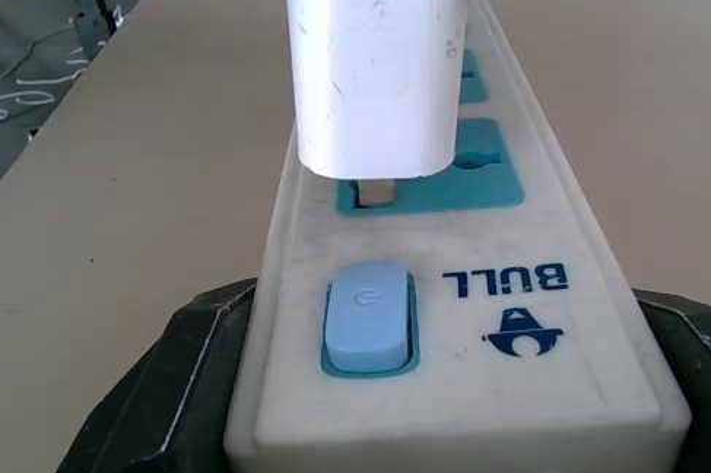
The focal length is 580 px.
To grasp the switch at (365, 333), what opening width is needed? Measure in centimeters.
about 1.1 cm
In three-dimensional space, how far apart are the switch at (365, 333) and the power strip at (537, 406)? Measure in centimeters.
about 2.2 cm
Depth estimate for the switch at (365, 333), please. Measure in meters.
about 0.072 m
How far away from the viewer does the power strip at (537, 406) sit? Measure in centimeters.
about 6.7 cm
